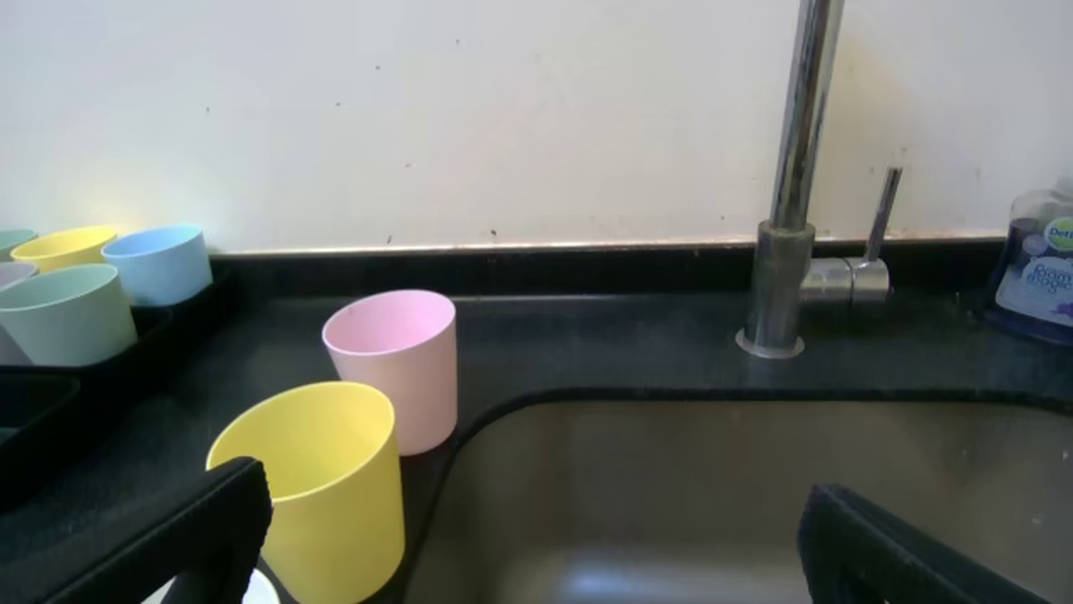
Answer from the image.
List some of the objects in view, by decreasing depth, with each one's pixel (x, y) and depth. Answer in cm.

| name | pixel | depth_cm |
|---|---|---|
| yellow cup | [64, 249] | 49.7 |
| light blue cup | [165, 265] | 45.6 |
| sink | [582, 502] | 42.7 |
| soap bottle | [1030, 292] | 40.2 |
| light green cup | [72, 316] | 37.8 |
| metal faucet | [785, 274] | 37.5 |
| pink cup | [401, 344] | 34.2 |
| black tray | [51, 418] | 33.3 |
| yellow cup | [327, 452] | 27.6 |

